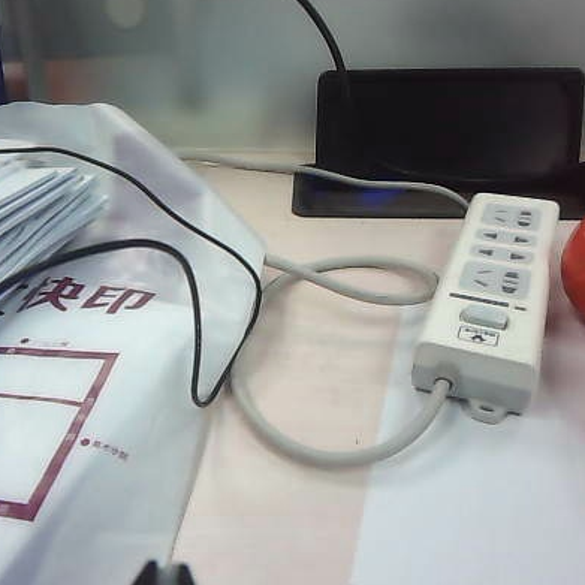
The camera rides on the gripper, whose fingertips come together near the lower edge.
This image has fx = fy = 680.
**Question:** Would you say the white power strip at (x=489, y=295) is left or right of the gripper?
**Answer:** From what I can see, right.

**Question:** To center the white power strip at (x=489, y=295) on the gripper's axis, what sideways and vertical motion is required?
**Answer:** You'd move 14.3 cm to the right and 9.2 cm down.

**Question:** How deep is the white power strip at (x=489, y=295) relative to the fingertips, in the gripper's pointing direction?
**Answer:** 25.4 cm ahead.

